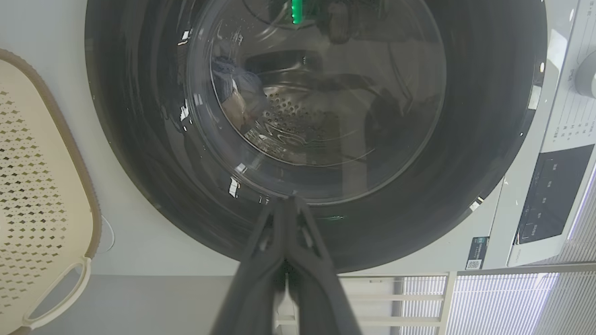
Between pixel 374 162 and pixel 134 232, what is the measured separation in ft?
1.276

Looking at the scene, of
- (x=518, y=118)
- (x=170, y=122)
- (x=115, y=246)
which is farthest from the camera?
(x=115, y=246)

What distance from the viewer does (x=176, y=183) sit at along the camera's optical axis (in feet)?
1.371

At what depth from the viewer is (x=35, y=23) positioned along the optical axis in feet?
1.242

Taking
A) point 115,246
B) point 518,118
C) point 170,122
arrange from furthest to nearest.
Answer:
point 115,246
point 170,122
point 518,118

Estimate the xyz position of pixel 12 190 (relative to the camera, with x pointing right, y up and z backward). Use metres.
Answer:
(-0.415, -0.033, -0.464)

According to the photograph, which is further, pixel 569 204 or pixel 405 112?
pixel 569 204

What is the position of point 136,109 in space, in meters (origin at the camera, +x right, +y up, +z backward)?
(-0.189, 0.067, -0.385)

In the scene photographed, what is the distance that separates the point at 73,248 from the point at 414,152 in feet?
1.600

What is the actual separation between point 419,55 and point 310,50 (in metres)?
0.120

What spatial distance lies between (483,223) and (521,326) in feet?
1.829

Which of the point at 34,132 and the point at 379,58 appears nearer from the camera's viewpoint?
the point at 379,58

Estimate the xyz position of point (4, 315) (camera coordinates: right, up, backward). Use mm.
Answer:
(-340, -172, -363)

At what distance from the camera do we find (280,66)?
0.384 m

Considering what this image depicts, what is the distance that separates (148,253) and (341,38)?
0.448 metres

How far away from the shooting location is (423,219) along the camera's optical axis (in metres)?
0.414

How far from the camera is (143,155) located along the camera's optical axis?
1.328 ft

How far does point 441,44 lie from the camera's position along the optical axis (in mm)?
349

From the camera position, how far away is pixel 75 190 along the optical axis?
468mm

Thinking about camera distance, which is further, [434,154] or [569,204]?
[569,204]

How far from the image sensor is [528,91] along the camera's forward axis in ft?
1.069

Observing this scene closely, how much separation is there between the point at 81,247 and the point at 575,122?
2.233 feet

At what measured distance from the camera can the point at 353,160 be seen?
0.424m
